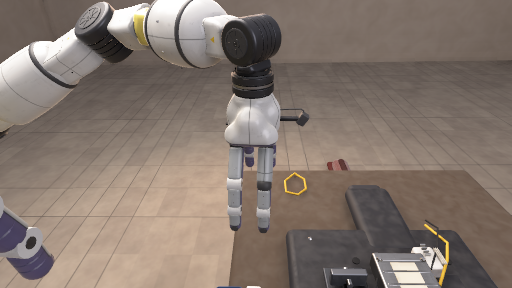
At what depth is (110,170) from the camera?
290.1 centimetres

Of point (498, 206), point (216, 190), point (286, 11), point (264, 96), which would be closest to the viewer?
point (264, 96)

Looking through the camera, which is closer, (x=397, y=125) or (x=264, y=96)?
(x=264, y=96)

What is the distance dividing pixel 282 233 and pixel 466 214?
73.9 cm

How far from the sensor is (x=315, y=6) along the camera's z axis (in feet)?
18.772

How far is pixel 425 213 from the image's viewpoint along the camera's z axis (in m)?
1.199

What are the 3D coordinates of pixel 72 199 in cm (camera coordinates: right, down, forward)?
(-154.4, 46.7, 253.2)

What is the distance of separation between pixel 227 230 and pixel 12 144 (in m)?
2.877

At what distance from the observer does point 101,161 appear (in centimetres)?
304.6

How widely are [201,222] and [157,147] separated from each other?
52.14 inches

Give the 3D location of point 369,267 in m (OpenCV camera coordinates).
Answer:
(0.345, 0.376, 0.916)

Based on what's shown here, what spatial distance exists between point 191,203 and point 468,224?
1883 millimetres

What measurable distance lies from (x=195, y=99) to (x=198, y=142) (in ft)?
4.464

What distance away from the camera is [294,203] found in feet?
4.150

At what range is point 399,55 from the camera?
6131 mm

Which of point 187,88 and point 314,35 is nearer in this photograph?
point 187,88

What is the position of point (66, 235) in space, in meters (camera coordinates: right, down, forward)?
(-1.372, 0.662, 2.179)

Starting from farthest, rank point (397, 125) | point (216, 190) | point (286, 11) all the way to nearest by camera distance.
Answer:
1. point (286, 11)
2. point (397, 125)
3. point (216, 190)

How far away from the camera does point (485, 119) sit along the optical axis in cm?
373.4

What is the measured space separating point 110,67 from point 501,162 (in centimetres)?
654.6

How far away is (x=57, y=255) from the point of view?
6.637 feet

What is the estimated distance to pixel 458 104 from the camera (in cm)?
416.5

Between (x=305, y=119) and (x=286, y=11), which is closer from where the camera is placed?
(x=305, y=119)
